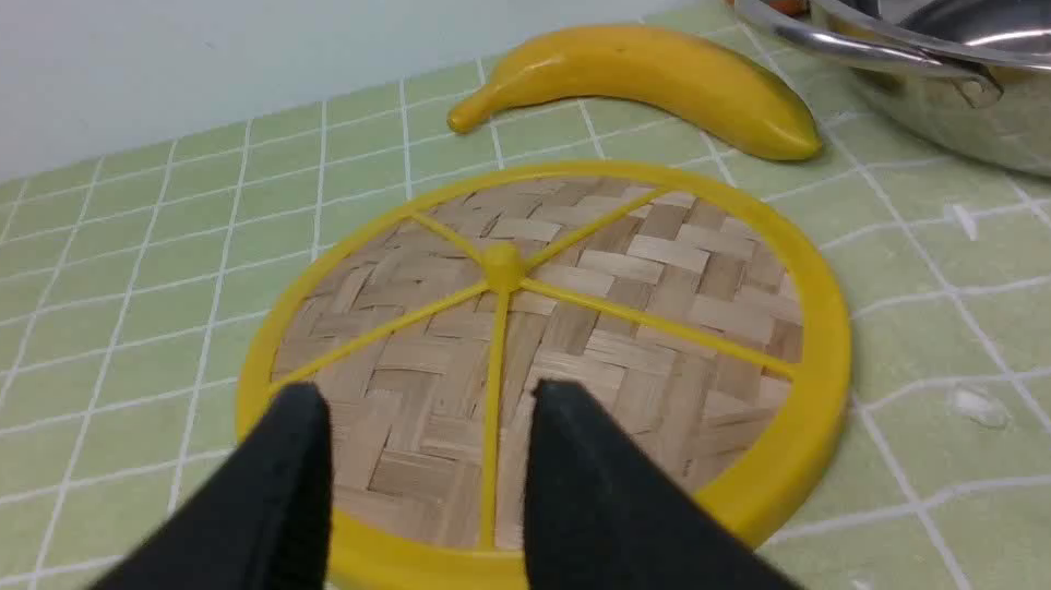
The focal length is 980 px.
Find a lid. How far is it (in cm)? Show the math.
Pixel: (544, 351)
Endpoints: (236, 429), (851, 319)
Size in pixels = sqrt((851 - 236)^2 + (429 - 319)^2) = 625 px
Real size ≈ 20.9 cm
Distance from the camera = focal length * real size / size in pixels = 980 * 20.9 / 625 = 32.8 cm
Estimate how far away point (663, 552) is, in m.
0.079
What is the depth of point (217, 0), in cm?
53.2
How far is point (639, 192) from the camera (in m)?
0.393
